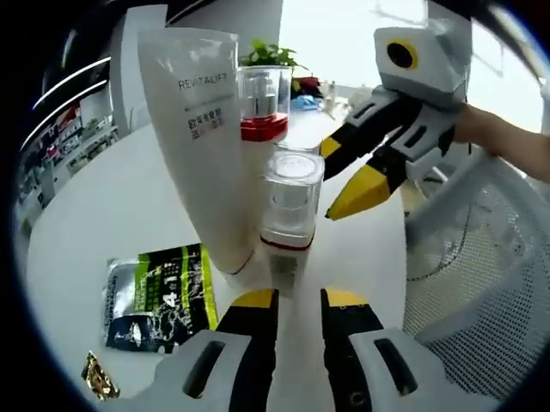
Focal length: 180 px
Query: how far apart pixel (377, 251) and pixel (361, 239)
[1] 0.025 m
[2] 0.013 m
Result: [1]
Query: Pick the farther one: pixel (297, 139) or pixel (361, 239).
[1] pixel (297, 139)
[2] pixel (361, 239)
Result: [1]
Query: Depth of pixel (377, 251) from the viewer?
[1] 0.354 m
[2] 1.213 m
[3] 0.655 m
[4] 0.191 m
Result: [4]
Query: How far back is pixel (318, 80) relative to pixel (281, 182), as seen by the camera?
[1] 1.041 m
[2] 0.577 m
Result: [1]
Query: farther from camera: pixel (230, 205) than pixel (305, 348)?
[1] No
[2] Yes
Result: [1]
Query: Estimate the distance that separates pixel (305, 348) and pixel (297, 139).
[1] 0.771 m
[2] 0.421 m
Result: [2]
